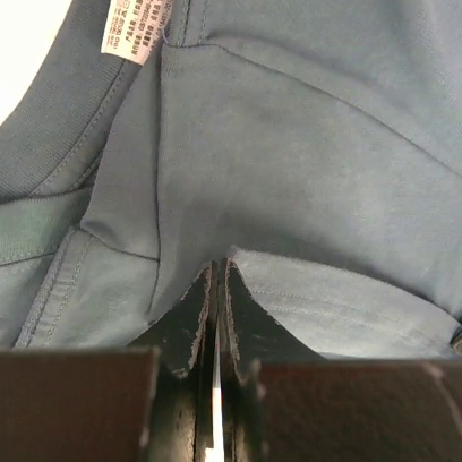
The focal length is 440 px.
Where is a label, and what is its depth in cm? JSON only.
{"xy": [142, 0], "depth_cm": 14.2}
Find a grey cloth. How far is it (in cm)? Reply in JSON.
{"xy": [348, 119], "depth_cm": 18.8}
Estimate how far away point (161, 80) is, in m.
0.15
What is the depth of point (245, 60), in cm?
16.3
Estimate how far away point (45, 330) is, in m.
0.17
